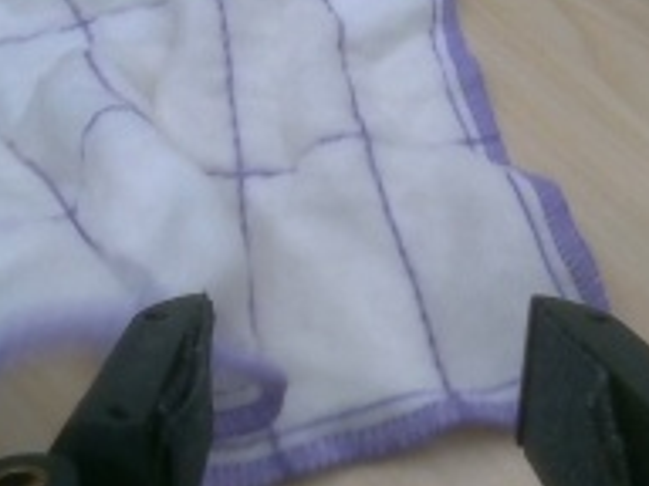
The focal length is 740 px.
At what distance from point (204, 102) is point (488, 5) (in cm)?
10.3

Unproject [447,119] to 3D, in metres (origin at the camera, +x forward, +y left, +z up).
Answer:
(0.230, -0.037, 0.037)

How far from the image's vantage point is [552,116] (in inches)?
9.05

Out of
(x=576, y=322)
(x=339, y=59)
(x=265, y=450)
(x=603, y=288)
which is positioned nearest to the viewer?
(x=576, y=322)

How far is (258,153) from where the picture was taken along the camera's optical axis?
0.223 m

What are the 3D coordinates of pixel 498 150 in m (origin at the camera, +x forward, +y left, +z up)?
(0.223, -0.051, 0.027)

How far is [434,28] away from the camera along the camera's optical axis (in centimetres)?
25.2

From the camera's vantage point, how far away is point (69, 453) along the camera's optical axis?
69 millimetres

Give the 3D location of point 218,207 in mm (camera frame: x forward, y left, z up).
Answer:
(205, 30, 10)

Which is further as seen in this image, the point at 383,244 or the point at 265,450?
the point at 383,244

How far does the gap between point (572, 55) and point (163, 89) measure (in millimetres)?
132

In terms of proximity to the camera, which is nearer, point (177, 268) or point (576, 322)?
point (576, 322)

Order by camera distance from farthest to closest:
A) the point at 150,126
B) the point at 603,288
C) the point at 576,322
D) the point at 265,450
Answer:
1. the point at 150,126
2. the point at 603,288
3. the point at 265,450
4. the point at 576,322

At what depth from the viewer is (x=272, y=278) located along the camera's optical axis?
7.82 inches

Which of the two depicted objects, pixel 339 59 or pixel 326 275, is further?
pixel 339 59

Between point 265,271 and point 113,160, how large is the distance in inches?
2.15

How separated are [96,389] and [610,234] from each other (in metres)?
0.165

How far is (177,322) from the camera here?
0.094 m

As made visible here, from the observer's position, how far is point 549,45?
247mm

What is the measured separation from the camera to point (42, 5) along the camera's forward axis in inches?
10.32

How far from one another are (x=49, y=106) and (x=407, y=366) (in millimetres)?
138

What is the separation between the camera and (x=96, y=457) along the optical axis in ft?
0.225

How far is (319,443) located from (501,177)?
96mm
